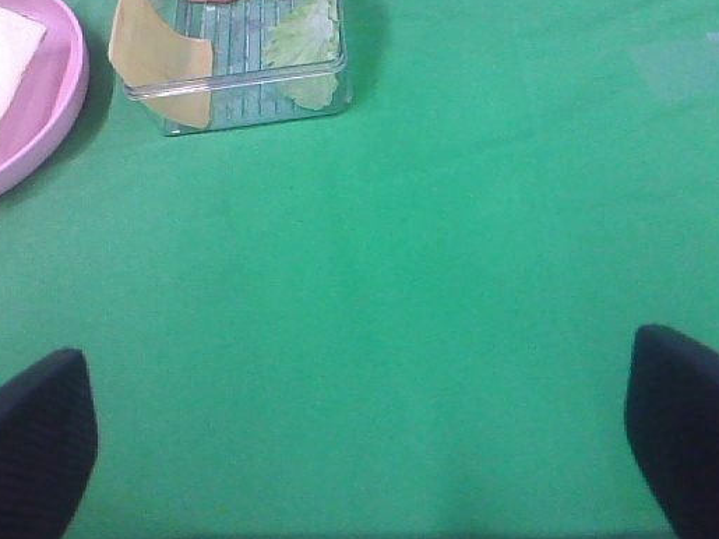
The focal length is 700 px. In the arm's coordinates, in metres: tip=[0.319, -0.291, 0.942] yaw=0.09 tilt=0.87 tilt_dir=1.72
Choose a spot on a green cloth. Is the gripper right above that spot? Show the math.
Green cloth: at (352, 321)
Spot straight below the gripper: (367, 512)
Gap right in the picture ≈ -0.005 m
Gap up in the picture ≈ 0.089 m
Picture right, in the arm's axes = (cos(yaw), sin(yaw)) = (cos(0.09), sin(0.09)) = (0.996, 0.090)
Picture up, in the arm's axes = (-sin(yaw), cos(yaw)) = (-0.090, 0.996)
Move = gap right * picture right + gap up * picture up = -0.005 * (0.996, 0.090) + 0.089 * (-0.090, 0.996) = (-0.013, 0.088) m
Goal = tip + move = (0.319, -0.291) + (-0.013, 0.088) = (0.306, -0.203) m
Distance to move = sqrt((-0.013)^2 + 0.088^2) = 0.089 m
Lined up (within 0.02 m)? 0.089 >= 0.02, so no
